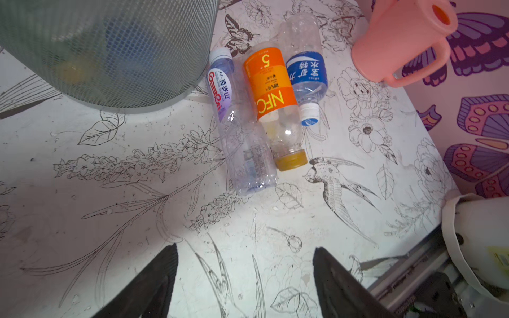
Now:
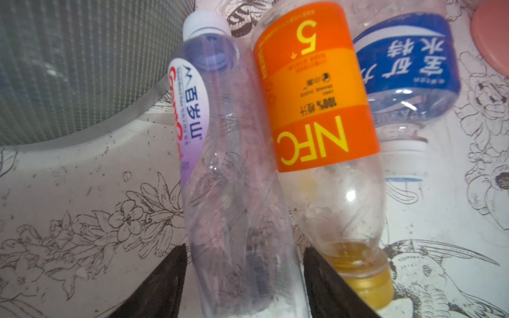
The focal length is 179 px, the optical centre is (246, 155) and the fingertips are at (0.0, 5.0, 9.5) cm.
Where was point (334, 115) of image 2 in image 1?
[278, 90]
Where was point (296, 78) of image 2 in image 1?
[263, 76]
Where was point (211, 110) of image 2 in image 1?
[231, 88]
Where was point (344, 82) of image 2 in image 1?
[281, 78]
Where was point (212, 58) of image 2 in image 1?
[229, 68]
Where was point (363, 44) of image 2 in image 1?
[289, 63]
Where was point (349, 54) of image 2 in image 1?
[283, 67]
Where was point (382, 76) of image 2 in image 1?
[297, 76]
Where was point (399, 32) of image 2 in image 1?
[302, 59]
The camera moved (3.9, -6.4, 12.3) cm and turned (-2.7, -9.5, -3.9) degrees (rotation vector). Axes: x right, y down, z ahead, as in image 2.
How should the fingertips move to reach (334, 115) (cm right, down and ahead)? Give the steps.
Same point in image 1: (278, 90)
Lens distortion: small, but non-square pixels can throw off triangulation
Estimated depth ≈ 8.4 cm
Right of the camera = (x - centre x) * depth / focal length = (334 - 246) * 8.4 / 179 = 4.1 cm
Down from the camera = (y - centre y) * depth / focal length = (115 - 155) * 8.4 / 179 = -1.9 cm
From the fingertips = (right, down, depth) - fingertips = (4.1, -1.9, 8.4) - (0.0, 5.0, 9.5) = (4.1, -6.9, -1.1) cm
Between the fingers? no
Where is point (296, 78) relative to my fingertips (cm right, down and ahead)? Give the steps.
Same point in image 1: (263, 76)
Lens distortion: small, but non-square pixels can throw off triangulation
Estimated depth ≈ 9.0 cm
Right of the camera ≈ 2.6 cm
Down from the camera ≈ -3.7 cm
From the fingertips = (right, down, depth) - fingertips = (2.6, -3.7, 9.0) - (0.0, 5.0, 9.5) = (2.6, -8.7, -0.5) cm
Between the fingers? no
